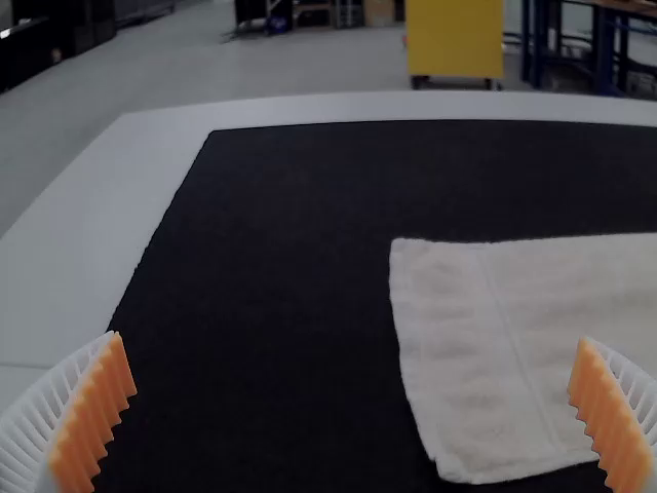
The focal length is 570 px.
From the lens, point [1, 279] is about 468 mm away.
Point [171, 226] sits 542 mm from the camera.
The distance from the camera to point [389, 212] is 549 mm.
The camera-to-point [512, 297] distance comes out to 425 mm.
